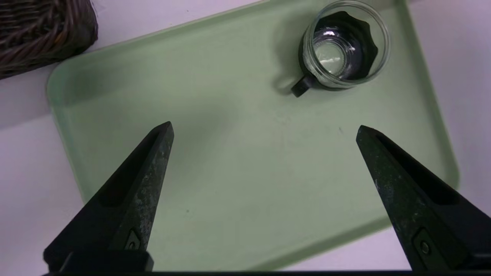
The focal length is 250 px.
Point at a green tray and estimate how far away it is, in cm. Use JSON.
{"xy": [270, 198], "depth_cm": 26.2}
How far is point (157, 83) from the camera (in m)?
0.255
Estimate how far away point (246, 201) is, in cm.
26.0
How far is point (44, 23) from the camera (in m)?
0.153
